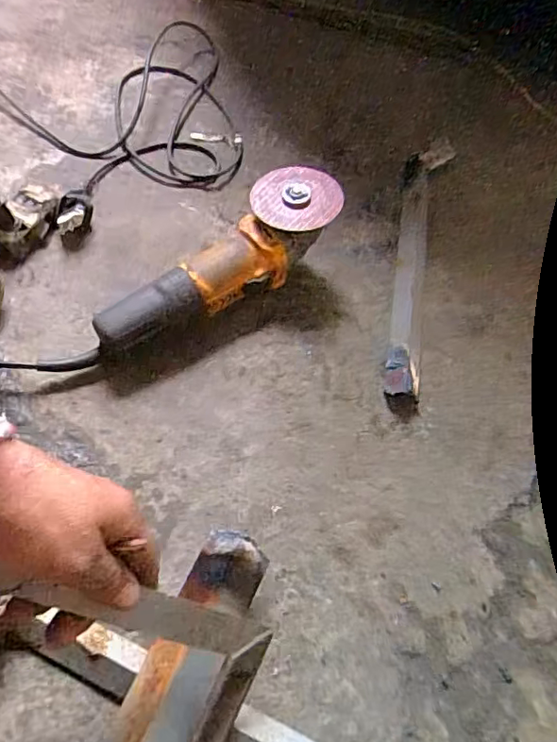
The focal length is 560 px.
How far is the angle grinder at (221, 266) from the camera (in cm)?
57.9
